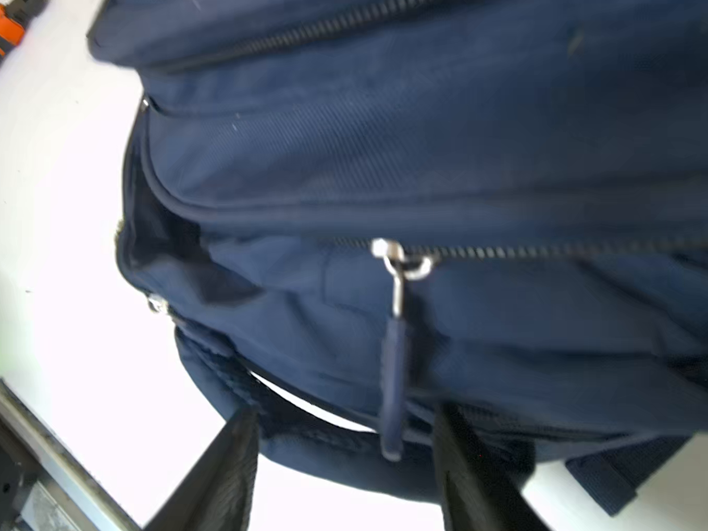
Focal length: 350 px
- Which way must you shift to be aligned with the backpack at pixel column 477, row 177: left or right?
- Easy: right.
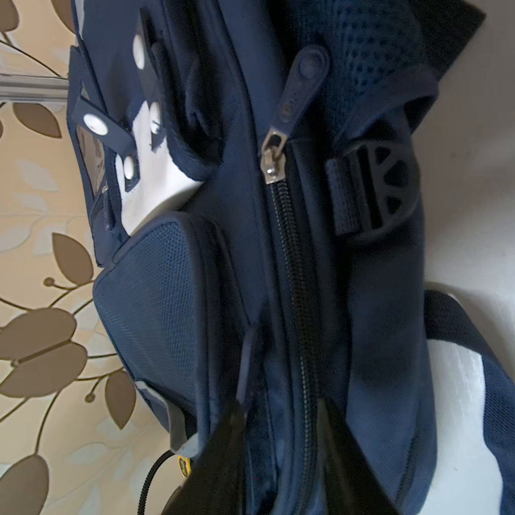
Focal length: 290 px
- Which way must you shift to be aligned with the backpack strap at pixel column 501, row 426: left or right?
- Easy: right.
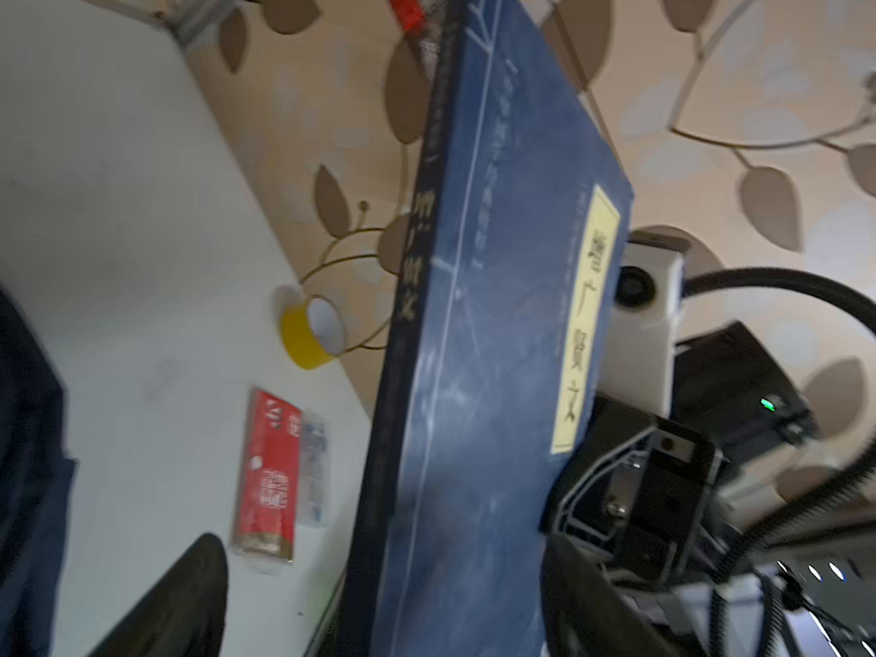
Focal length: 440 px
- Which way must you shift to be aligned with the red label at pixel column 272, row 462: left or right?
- Easy: left.
